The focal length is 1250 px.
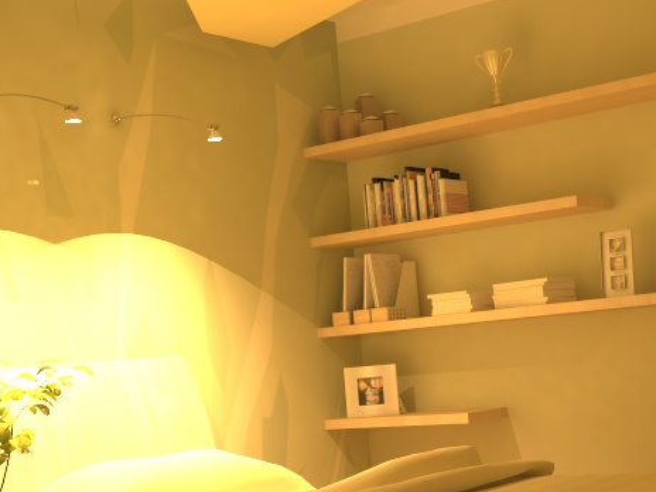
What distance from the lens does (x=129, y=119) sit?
482cm

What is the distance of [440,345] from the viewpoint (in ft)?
17.9

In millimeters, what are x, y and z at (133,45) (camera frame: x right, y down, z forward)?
(-744, -769, 4880)

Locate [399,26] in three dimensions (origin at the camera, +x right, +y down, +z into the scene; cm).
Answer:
(32, -99, 564)

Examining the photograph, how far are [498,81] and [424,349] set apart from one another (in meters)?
1.23

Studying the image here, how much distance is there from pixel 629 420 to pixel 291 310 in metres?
1.50

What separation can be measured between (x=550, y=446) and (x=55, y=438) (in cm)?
203

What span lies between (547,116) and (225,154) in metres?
1.33

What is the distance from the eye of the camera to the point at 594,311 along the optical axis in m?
4.91

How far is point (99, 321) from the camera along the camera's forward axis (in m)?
4.59

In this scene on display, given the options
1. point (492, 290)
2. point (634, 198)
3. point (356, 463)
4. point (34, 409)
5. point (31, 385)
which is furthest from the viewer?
point (356, 463)

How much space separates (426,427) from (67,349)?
175 cm

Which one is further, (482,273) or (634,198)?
(482,273)

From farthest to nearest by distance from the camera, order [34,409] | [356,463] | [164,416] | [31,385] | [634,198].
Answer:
[356,463], [634,198], [164,416], [31,385], [34,409]

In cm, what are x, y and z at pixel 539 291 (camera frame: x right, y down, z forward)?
(82, 18, 484)

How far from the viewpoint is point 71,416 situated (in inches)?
168

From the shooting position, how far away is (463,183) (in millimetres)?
5274

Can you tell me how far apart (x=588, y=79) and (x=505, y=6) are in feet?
1.73

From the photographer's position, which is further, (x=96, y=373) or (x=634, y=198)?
(x=634, y=198)

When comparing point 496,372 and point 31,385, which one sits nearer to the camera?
point 31,385

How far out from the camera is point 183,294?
492 cm

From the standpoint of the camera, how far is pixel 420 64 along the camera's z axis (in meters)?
5.56

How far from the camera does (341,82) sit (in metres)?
5.85
